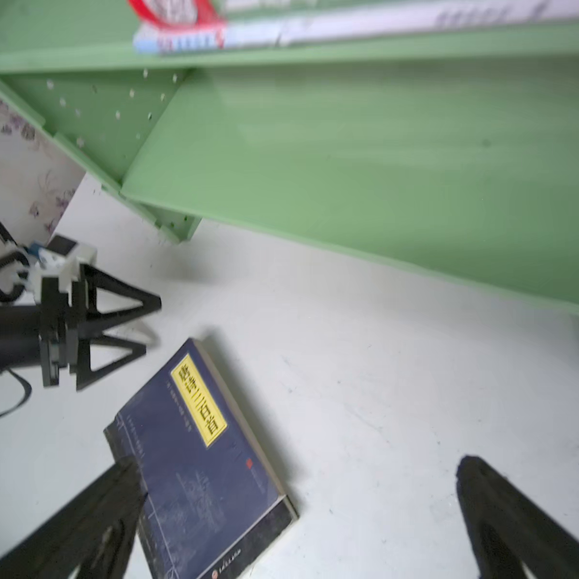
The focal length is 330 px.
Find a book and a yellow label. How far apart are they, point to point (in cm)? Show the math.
Book: at (218, 511), depth ≈ 30.7 cm
Yellow label: at (199, 401), depth ≈ 35.5 cm
Offset across the image ≈ 8.8 cm
Depth offset = 35.5 − 30.7 = 4.8 cm
Total distance = √(offset across the image² + depth offset²) = √(8.8² + 4.8²) = 10.0 cm
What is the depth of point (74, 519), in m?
0.069
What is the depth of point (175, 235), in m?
0.467
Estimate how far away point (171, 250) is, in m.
0.490
